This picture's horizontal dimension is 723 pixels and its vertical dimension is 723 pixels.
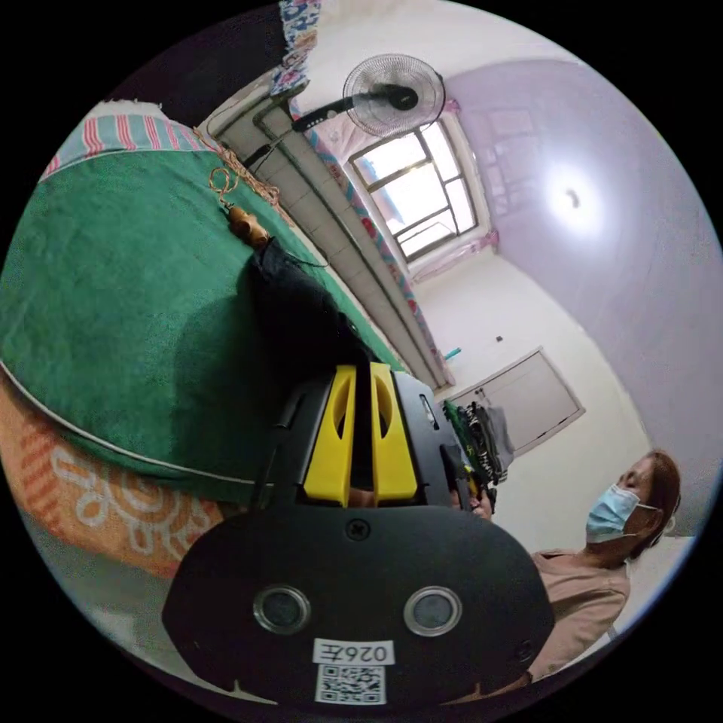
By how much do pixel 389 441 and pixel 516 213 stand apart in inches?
150.40

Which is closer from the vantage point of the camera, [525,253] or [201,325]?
[201,325]

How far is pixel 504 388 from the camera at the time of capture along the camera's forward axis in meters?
2.277

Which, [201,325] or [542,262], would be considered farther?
[542,262]

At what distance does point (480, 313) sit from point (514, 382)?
122.2 centimetres

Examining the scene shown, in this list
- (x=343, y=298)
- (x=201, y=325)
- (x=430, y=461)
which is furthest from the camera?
(x=343, y=298)

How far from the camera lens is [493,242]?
2982 millimetres

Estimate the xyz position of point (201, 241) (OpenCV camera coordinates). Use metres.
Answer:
(-0.209, -0.162, 0.195)

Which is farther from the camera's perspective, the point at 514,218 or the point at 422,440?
the point at 514,218

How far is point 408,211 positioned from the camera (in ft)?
8.523

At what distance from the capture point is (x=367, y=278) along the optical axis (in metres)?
1.371

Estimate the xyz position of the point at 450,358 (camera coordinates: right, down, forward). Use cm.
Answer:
(120.7, -12.9, 281.7)

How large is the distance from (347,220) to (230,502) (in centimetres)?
131.8

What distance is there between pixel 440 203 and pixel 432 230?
0.462 m

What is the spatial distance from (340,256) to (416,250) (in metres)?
2.546

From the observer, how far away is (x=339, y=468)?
6.8 centimetres

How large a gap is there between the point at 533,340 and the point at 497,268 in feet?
5.398

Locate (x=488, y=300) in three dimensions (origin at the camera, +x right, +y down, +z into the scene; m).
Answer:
(1.985, -1.085, 2.955)

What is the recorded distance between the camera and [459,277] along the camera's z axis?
11.140ft

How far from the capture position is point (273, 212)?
455 millimetres

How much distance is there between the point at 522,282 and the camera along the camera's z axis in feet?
9.177

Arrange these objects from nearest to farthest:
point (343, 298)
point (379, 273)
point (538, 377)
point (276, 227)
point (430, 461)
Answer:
point (430, 461)
point (276, 227)
point (343, 298)
point (379, 273)
point (538, 377)

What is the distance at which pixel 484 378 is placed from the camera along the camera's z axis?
2456mm
